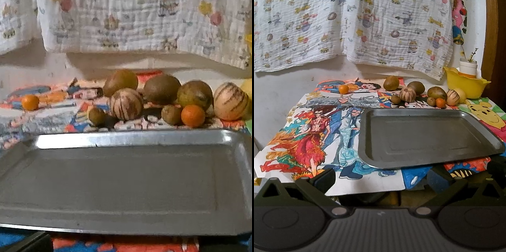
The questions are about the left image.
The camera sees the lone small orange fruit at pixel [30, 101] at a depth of 56 cm.
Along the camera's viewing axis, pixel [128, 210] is 24 cm out.
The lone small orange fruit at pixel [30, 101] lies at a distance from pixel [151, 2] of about 31 cm.
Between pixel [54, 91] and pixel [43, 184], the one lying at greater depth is pixel [54, 91].
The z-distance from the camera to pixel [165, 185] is 28 cm.
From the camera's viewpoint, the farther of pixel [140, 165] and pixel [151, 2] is pixel [151, 2].
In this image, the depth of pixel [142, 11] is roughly 59 cm.
